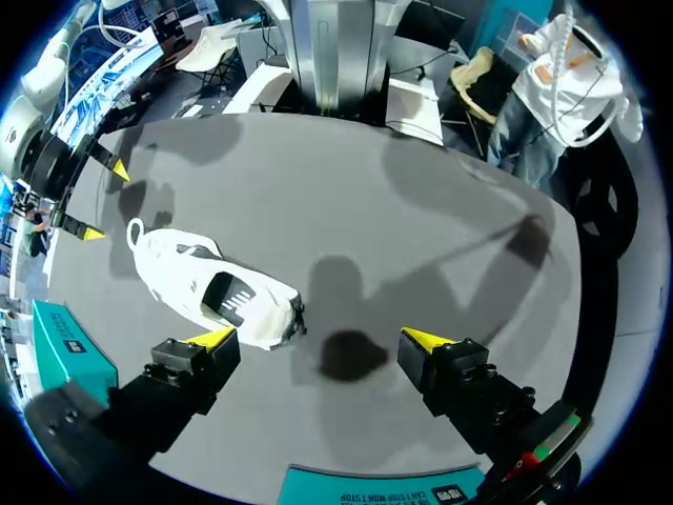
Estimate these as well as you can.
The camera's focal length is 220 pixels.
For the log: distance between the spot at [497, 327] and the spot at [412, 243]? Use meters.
About 0.213 m.
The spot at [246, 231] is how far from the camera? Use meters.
It's roughly 0.321 m from the lens.
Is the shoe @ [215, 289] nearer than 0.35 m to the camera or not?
Yes.
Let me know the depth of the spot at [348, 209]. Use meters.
0.327 m.
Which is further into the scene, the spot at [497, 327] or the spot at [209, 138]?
The spot at [209, 138] is further.
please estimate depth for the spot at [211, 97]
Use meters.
About 1.417 m.
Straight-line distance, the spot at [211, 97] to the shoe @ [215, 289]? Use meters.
2.049 m or so.
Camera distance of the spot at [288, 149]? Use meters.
Around 0.358 m.
